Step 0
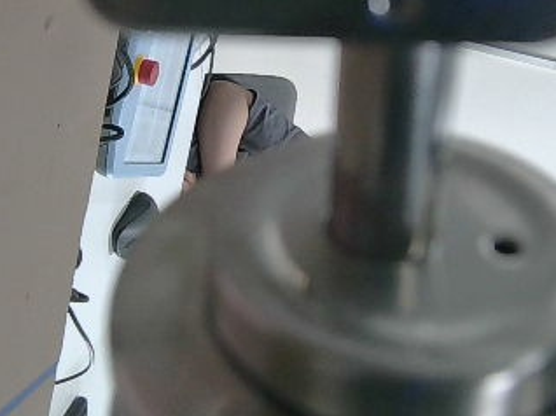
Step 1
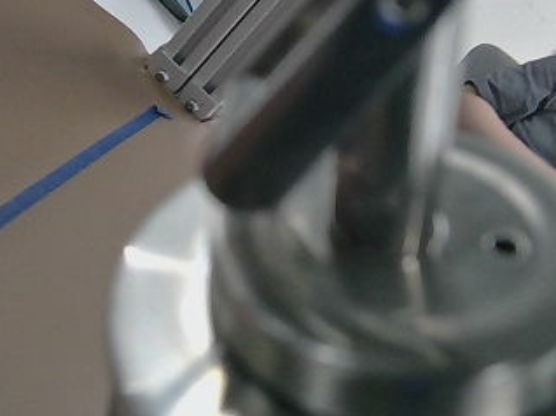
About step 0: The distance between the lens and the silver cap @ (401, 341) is 9.7 centimetres.
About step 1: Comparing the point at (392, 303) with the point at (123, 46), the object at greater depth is the point at (123, 46).
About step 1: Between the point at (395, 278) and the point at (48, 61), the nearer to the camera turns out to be the point at (395, 278).
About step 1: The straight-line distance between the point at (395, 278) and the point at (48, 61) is 49.0 centimetres.
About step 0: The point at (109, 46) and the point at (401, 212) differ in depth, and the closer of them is the point at (401, 212).
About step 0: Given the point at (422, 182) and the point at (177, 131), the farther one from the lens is the point at (177, 131).
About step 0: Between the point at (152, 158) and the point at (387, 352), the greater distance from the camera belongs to the point at (152, 158).
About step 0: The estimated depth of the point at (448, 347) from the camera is 9.6 centimetres.
